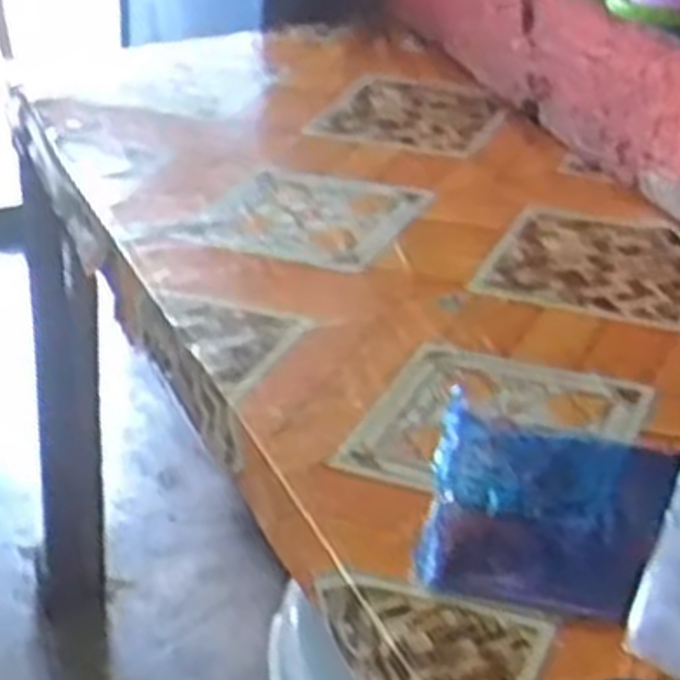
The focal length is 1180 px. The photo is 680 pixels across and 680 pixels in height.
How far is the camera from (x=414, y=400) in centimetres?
72.8

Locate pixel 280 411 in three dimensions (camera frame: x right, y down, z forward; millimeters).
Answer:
(-36, 42, 699)

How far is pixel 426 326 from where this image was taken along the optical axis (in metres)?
0.790

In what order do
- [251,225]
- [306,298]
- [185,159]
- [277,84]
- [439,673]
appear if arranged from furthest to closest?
1. [277,84]
2. [185,159]
3. [251,225]
4. [306,298]
5. [439,673]

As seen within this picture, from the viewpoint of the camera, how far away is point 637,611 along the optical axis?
23.00 inches

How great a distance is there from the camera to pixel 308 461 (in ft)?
2.178

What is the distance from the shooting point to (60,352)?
3.967 ft

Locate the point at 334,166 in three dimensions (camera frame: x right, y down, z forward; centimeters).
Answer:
(-0.6, -15.0, 101.7)

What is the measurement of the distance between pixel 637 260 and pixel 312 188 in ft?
0.846

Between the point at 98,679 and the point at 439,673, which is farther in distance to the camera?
the point at 98,679

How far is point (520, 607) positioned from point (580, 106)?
0.586m

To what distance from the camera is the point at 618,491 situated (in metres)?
0.661

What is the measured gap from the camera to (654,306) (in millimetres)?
840

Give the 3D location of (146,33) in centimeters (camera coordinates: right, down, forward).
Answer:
(-31.0, -49.0, 186.3)

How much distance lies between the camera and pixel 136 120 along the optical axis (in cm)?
102.3

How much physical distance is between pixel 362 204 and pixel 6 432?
1.532m

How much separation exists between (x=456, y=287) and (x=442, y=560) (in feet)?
0.918

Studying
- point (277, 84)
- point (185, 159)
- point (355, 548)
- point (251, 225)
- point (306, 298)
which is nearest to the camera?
point (355, 548)

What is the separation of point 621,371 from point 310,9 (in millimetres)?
696

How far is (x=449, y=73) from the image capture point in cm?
120.5

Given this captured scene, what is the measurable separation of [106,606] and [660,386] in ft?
2.430

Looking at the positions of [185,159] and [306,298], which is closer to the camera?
[306,298]
